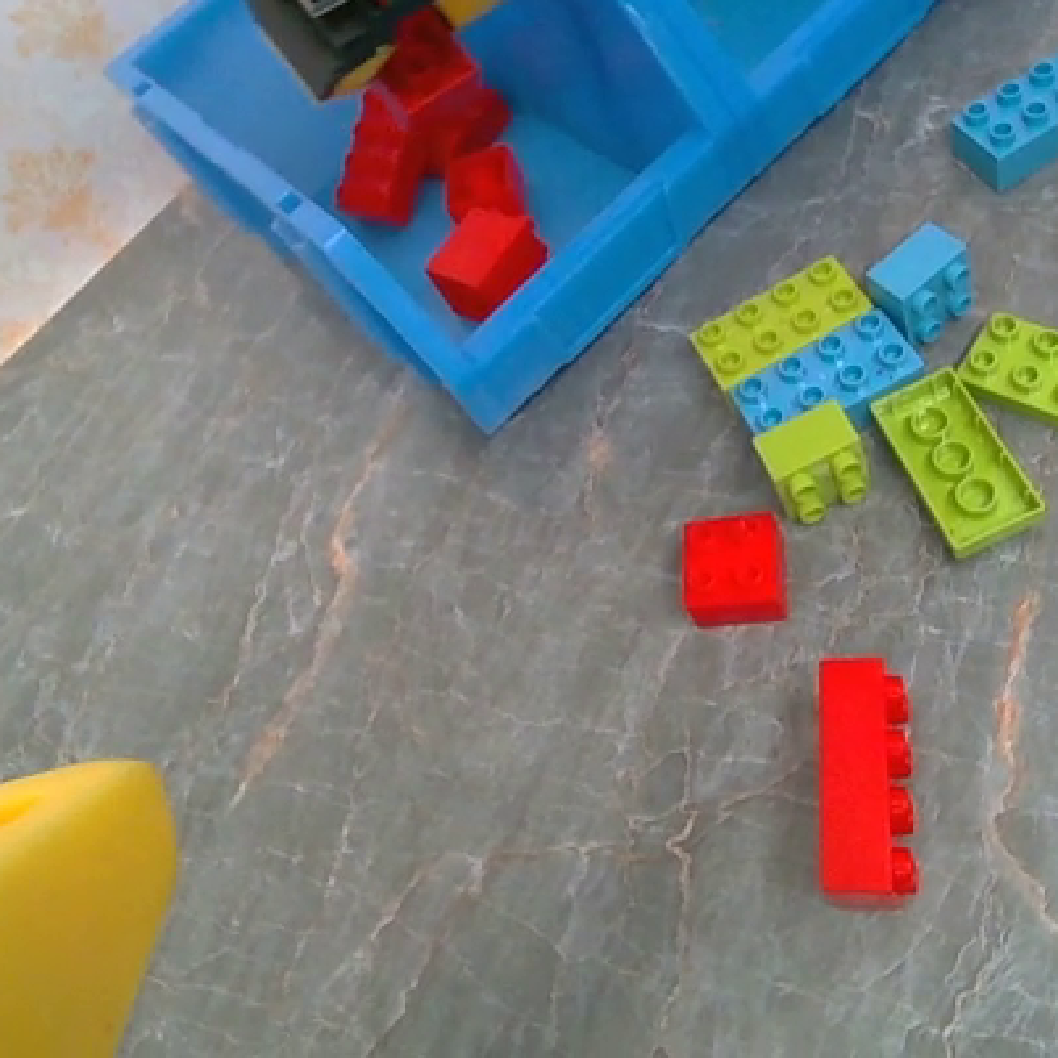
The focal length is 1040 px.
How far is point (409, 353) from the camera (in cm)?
39.9
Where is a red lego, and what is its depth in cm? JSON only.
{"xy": [867, 872], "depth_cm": 27.0}
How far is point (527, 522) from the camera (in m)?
0.399
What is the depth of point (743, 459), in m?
0.386
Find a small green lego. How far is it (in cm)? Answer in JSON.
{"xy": [972, 485], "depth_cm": 34.3}
